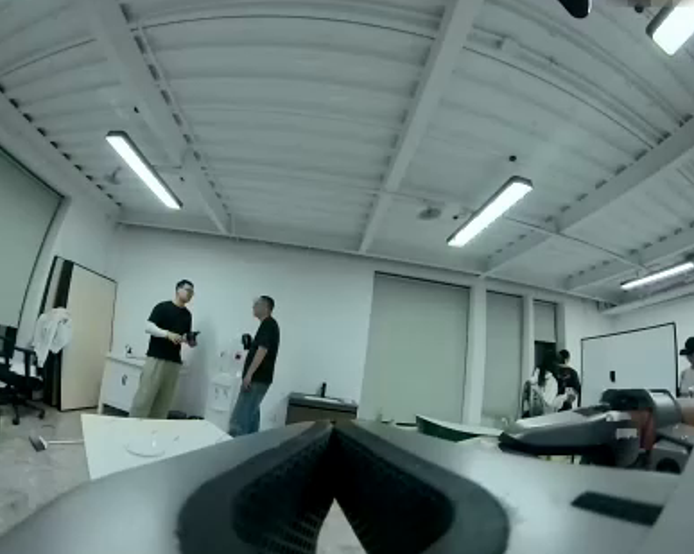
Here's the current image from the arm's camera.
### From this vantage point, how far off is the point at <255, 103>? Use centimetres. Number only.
185

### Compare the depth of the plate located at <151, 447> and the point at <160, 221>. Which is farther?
point at <160, 221>

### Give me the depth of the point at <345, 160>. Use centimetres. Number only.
243

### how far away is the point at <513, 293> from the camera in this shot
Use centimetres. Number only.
435

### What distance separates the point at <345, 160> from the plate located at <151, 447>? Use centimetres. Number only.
253

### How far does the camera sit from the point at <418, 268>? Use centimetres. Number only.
420

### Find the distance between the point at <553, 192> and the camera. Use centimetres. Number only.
234

